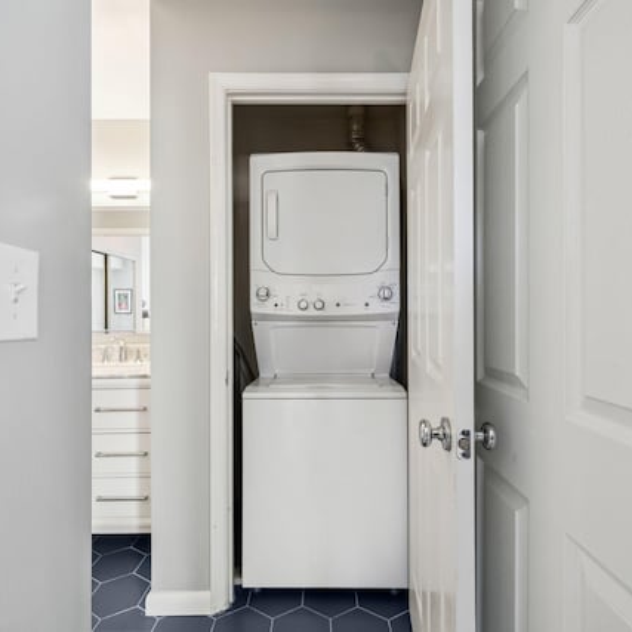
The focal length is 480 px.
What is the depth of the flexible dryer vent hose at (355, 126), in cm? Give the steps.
Edge pixels: (356, 105), (357, 151)
Actual size ≈ 26.7 cm
Size in the image = √((357 − 356)² + (151 − 105)²) = 46 px
Depth = focal length × actual size / size in the image = 480 × 26.7 / 46 = 278.6 cm
